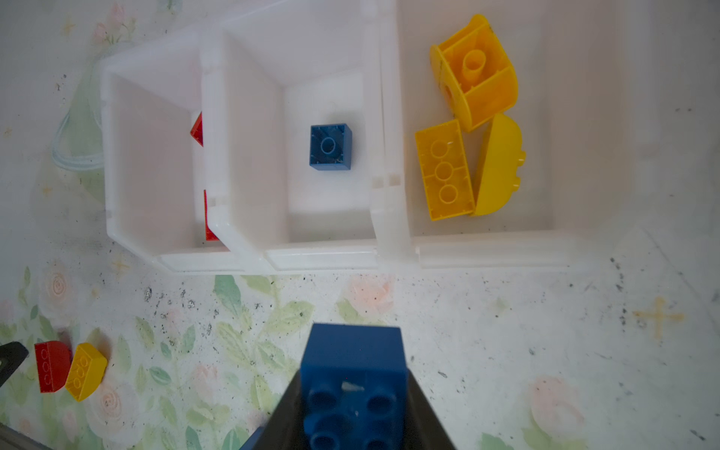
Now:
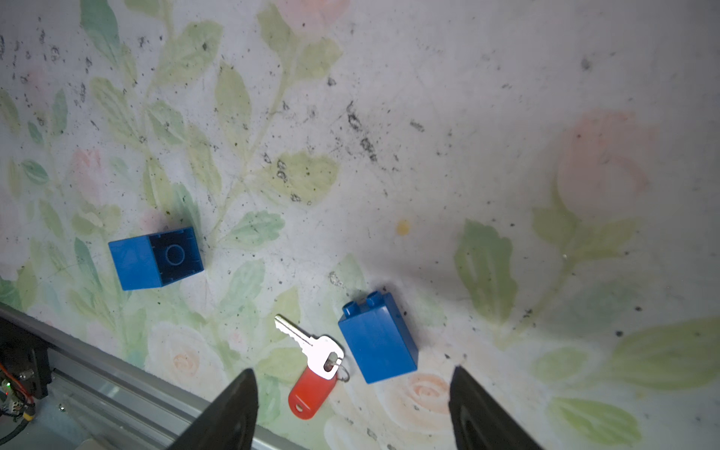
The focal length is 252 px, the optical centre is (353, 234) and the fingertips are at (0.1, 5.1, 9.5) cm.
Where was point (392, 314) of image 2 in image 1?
out of view
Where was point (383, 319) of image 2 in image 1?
out of view
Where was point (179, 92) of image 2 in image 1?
[282, 337]
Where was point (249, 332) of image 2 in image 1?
out of view
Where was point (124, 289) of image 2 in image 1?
out of view
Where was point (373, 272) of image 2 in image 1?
out of view
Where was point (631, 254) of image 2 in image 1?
out of view
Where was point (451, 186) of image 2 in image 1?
[469, 411]
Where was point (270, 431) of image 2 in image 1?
out of view
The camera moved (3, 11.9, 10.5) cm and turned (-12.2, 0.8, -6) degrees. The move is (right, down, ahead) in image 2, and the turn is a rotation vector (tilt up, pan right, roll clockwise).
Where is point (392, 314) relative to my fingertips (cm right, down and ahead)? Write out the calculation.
In image 1: out of view, so can't triangulate
Depth by eye ~ 13.5 cm
Right of the camera ~ 2.1 cm
Down from the camera ~ 4.0 cm
Offset = (right, down, depth) - fingertips = (2.1, 4.0, 13.5) - (0.1, 5.1, 9.5) = (2.0, -1.1, 4.0) cm
Is that point where the fingertips would close? no
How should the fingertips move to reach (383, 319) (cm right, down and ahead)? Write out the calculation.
In image 1: out of view, so can't triangulate
Depth by eye ~ 13.4 cm
Right of the camera ~ 1.6 cm
Down from the camera ~ 4.2 cm
Offset = (right, down, depth) - fingertips = (1.6, 4.2, 13.4) - (0.1, 5.1, 9.5) = (1.5, -0.9, 3.9) cm
Is that point where the fingertips would close? no
